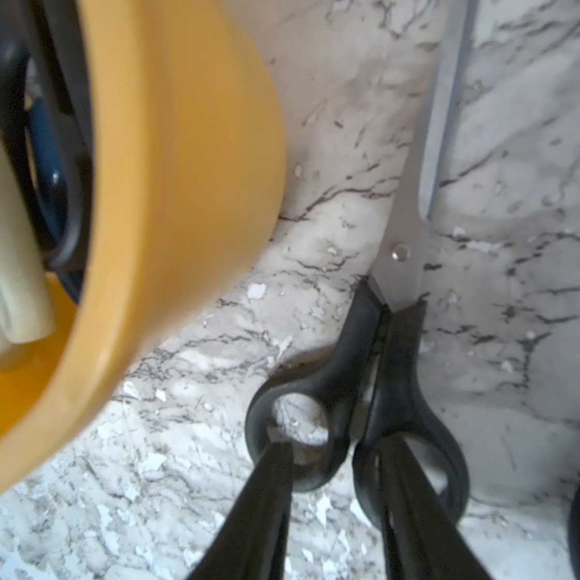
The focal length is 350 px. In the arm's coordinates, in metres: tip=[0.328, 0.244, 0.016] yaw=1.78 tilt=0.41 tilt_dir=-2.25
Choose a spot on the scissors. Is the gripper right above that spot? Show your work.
Scissors: pixel (387, 300)
Going straight down, the gripper lands at: (334, 448)
Error right in the picture ≈ 0.014 m
Error up in the picture ≈ 0.043 m
Picture right, in the arm's axes = (cos(yaw), sin(yaw)) = (cos(1.78), sin(1.78)) = (-0.208, 0.978)
Picture up, in the arm's axes = (-sin(yaw), cos(yaw)) = (-0.978, -0.208)
Move = error right * picture right + error up * picture up = 0.014 * (-0.208, 0.978) + 0.043 * (-0.978, -0.208) = (-0.045, 0.005) m
Target = tip + move = (0.328, 0.244) + (-0.045, 0.005) = (0.283, 0.249) m
Length of the move = sqrt((-0.045)^2 + 0.005^2) = 0.045 m
Lined up (within 0.02 m)? 0.045 >= 0.02, so no
